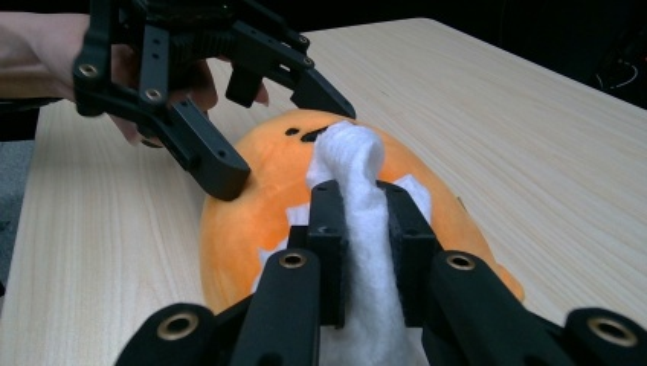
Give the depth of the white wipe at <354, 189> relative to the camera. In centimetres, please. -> about 9.2 centimetres
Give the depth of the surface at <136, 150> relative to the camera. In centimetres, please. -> about 29.3 centimetres
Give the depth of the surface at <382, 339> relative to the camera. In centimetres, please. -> about 7.4 centimetres
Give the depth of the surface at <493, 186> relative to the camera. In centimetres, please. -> about 27.1 centimetres
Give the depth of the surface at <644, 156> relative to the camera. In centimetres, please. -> about 31.0 centimetres
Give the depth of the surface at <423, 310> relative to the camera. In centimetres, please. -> about 7.4 centimetres
